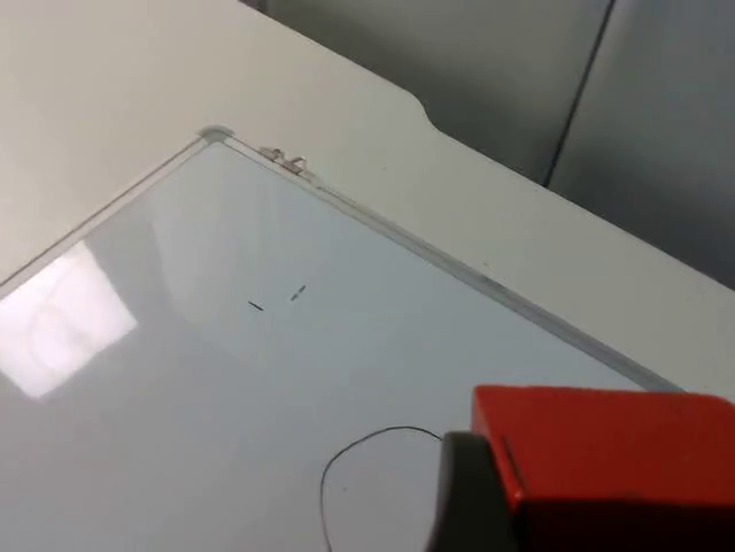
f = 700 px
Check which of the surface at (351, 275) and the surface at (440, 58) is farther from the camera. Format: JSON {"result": "surface at (440, 58)"}
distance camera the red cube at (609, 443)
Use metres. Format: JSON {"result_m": 0.106}
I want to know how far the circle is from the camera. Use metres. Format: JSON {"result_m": 0.459}
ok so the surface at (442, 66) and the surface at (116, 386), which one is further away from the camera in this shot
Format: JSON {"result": "surface at (442, 66)"}
